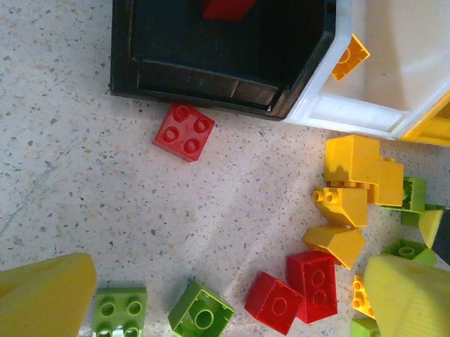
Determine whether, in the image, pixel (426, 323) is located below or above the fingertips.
below
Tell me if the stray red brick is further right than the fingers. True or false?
false
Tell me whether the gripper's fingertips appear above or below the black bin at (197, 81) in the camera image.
below
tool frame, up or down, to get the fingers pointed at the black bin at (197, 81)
up
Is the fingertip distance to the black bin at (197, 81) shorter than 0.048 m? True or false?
false
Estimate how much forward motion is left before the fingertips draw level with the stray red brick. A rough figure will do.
0.11 m
